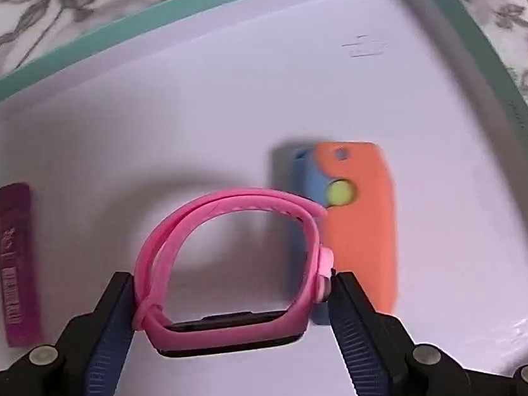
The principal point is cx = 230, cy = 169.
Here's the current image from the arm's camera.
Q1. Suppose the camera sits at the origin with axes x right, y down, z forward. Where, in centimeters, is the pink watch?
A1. (-0.2, 4.3, 10.5)

